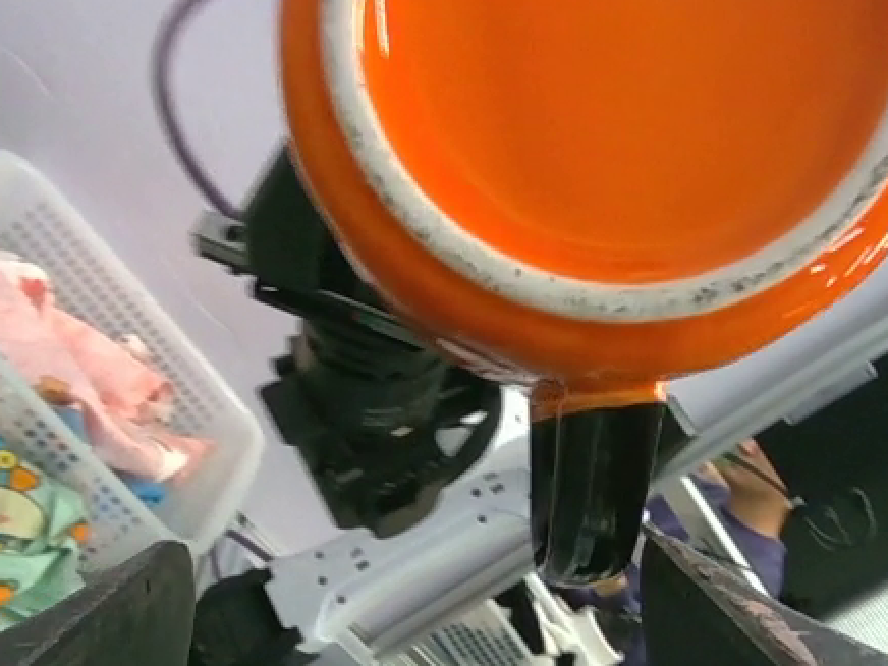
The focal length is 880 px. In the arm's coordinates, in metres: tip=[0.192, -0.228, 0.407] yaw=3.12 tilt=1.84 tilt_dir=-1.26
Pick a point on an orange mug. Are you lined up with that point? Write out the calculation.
Orange mug: at (622, 137)
Going straight down, the gripper lands: below the picture
Error right in the picture ≈ -0.036 m
Error up in the picture ≈ -0.015 m (measured in the arm's xy plane; from this camera angle, the point appears above the landing spot)
Picture right, in the arm's axes = (cos(yaw), sin(yaw)) = (cos(3.12), sin(3.12)) = (-1.000, 0.022)
Picture up, in the arm's axes = (-sin(yaw), cos(yaw)) = (-0.022, -1.000)
Move = error right * picture right + error up * picture up = -0.036 * (-1.000, 0.022) + (-0.015) * (-0.022, -1.000) = (0.036, 0.014) m
Target = tip + move = (0.192, -0.228) + (0.036, 0.014) = (0.228, -0.214) m
Length of the move = sqrt(0.036^2 + 0.014^2) = 0.039 m
Lined up (within 0.02 m)? 0.039 >= 0.02, so no
